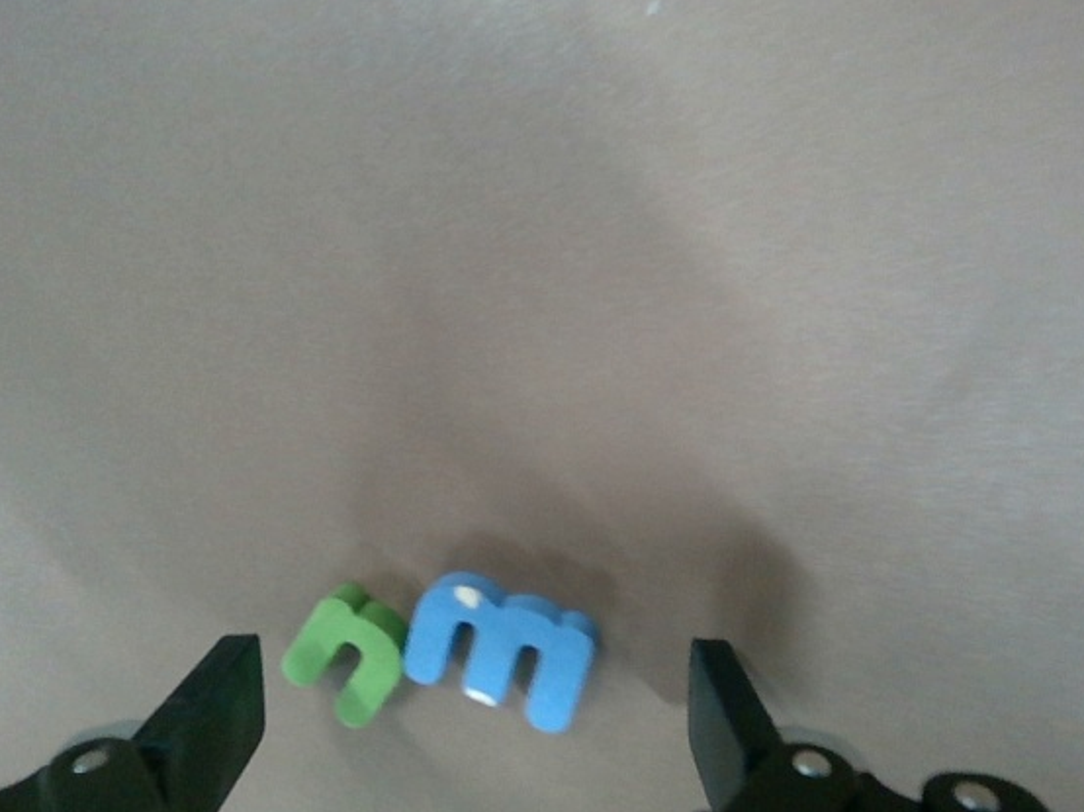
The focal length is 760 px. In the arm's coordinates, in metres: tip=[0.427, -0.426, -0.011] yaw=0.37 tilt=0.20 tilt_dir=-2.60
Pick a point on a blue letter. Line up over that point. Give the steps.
Blue letter: at (519, 623)
Going straight down, the gripper lands at: (475, 684)
Gap right in the picture ≈ 0.013 m
Gap up in the picture ≈ 0.021 m
Picture right, in the arm's axes = (cos(yaw), sin(yaw)) = (cos(0.37), sin(0.37)) = (0.932, 0.362)
Picture up, in the arm's axes = (-sin(yaw), cos(yaw)) = (-0.362, 0.932)
Move = gap right × picture right + gap up × picture up = 0.013 × (0.932, 0.362) + 0.021 × (-0.362, 0.932) = (0.005, 0.024) m
Goal = tip + move = (0.427, -0.426) + (0.005, 0.024) = (0.432, -0.402) m
Length of the move = √(0.005² + 0.024²) = 0.025 m
Lined up to begin with (within 0.02 m)? 0.025 ≥ 0.02, so no
